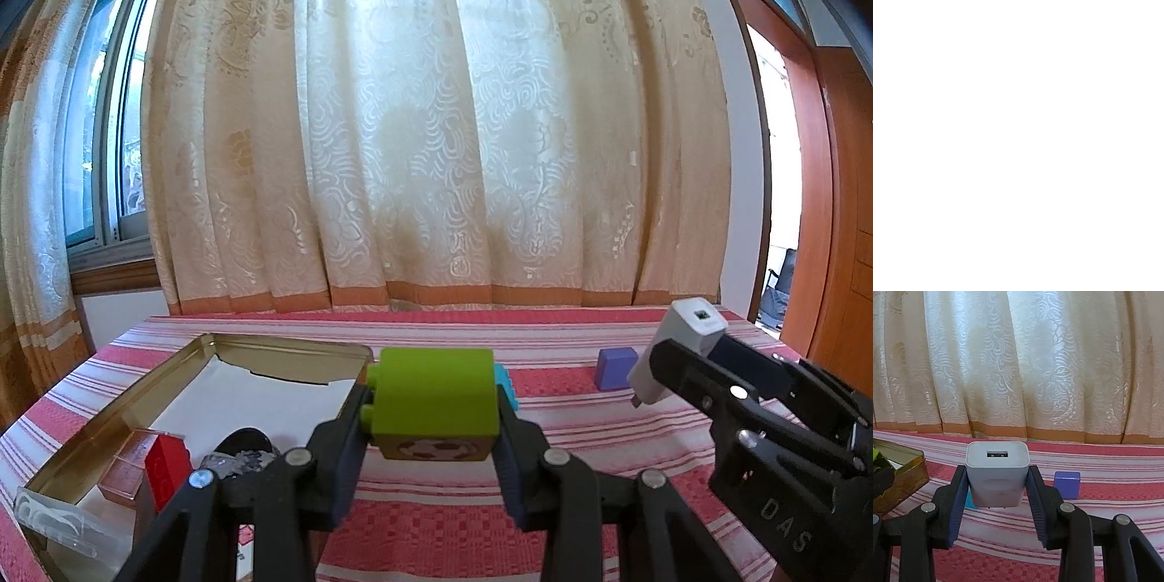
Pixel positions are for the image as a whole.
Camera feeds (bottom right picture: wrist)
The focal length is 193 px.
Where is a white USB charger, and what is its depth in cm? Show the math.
Pixel: (997, 471)
Opposite edges: (967, 474), (1027, 474)
Apparent span = 1027 − 967 = 60 px
Physical span ≈ 3.5 cm
Depth = focal length × physical span ÷ apparent span = 193 × 3.5 ÷ 60 = 11.3 cm
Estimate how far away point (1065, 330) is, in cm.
38.6
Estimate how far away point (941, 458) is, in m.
0.415
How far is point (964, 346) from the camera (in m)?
0.510
